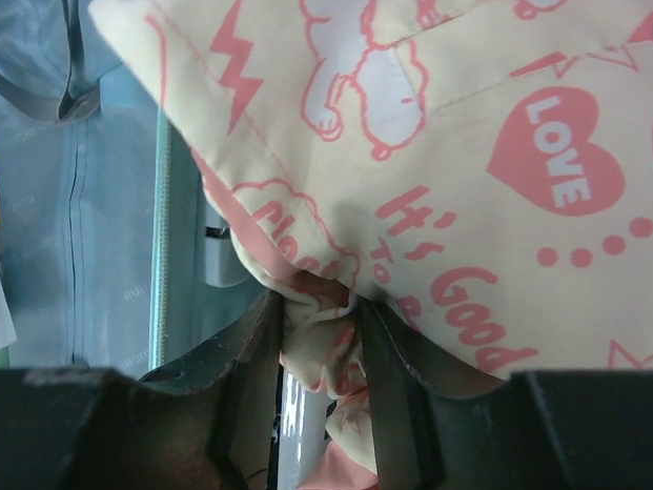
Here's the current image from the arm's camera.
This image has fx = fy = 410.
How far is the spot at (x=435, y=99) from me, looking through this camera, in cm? 9.9 cm.
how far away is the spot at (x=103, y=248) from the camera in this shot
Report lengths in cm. 32.8 cm.
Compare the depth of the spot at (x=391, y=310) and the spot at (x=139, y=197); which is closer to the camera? The spot at (x=391, y=310).
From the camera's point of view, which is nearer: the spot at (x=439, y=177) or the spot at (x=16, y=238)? The spot at (x=439, y=177).
